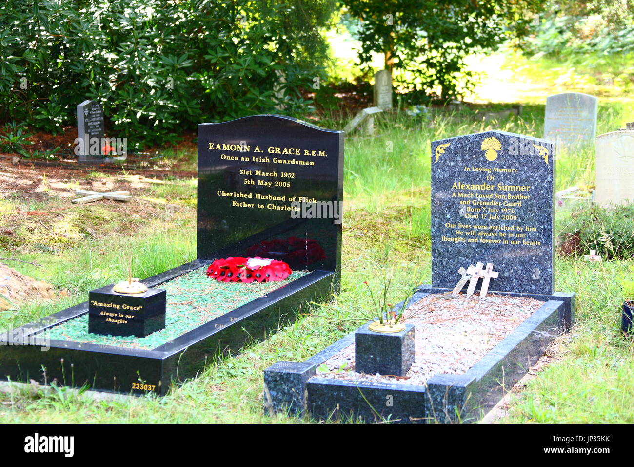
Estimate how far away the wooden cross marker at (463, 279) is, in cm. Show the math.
Edge pixels: (462, 266), (454, 294)
Real span parallel to the image plane ≈ 23.1 cm
Apparent span = √((462 − 454)² + (294 − 266)²) = 29 px
Focal length ≈ 740 px
Distance = focal length × real span / apparent span = 740 × 23.1 / 29 = 589.4 cm
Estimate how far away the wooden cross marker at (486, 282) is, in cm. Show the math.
Edge pixels: (495, 271), (480, 296)
Real span parallel to the image plane ≈ 23.6 cm
Apparent span = √((495 − 480)² + (296 − 271)²) = 29 px
Distance = focal length × real span / apparent span = 740 × 23.6 / 29 = 602.2 cm
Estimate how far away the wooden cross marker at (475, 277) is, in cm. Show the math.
Edge pixels: (477, 262), (469, 296)
Real span parallel to the image plane ≈ 27.9 cm
Apparent span = √((477 − 469)² + (296 − 262)²) = 35 px
Distance = focal length × real span / apparent span = 740 × 27.9 / 35 = 589.9 cm
